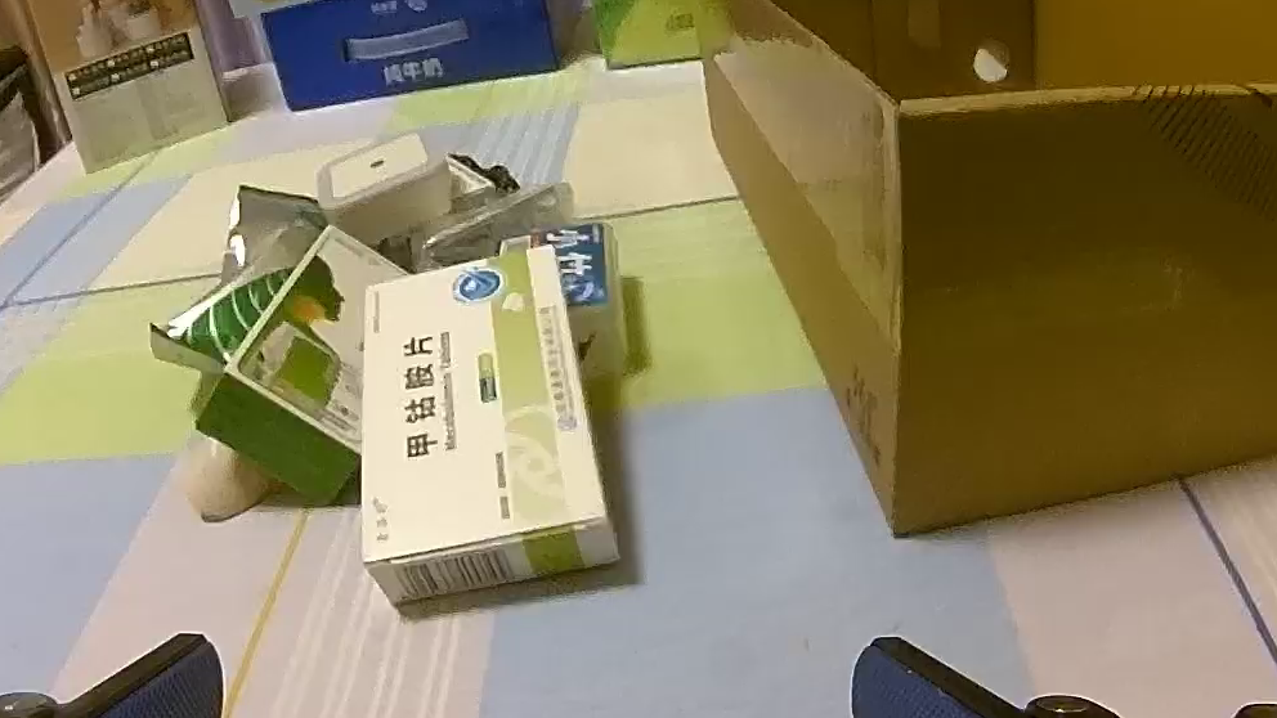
The white medicine box at (484, 426) and the cardboard box at (1173, 297): which is further from the camera?
white medicine box

What's the actual width across the white medicine box at (484, 426)? [inches] Leave out the unit.
2.8

